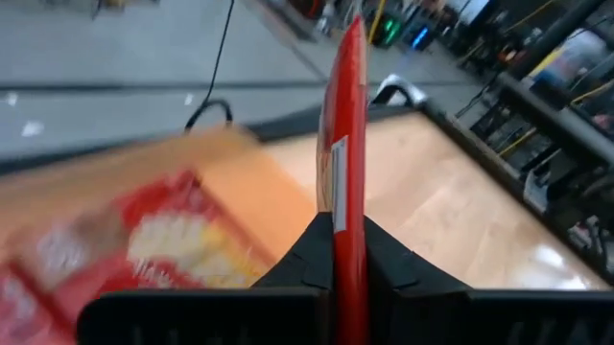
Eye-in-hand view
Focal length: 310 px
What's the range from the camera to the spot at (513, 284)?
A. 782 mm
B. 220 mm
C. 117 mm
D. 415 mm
D

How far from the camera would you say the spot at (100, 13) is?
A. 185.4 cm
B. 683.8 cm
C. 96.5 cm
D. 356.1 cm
A

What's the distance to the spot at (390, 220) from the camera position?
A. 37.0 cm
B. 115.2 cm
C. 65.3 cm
A

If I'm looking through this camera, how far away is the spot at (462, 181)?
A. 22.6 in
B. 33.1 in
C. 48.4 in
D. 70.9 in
A

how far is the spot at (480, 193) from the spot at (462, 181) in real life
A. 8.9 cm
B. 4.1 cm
B

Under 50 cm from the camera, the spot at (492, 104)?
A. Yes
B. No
B

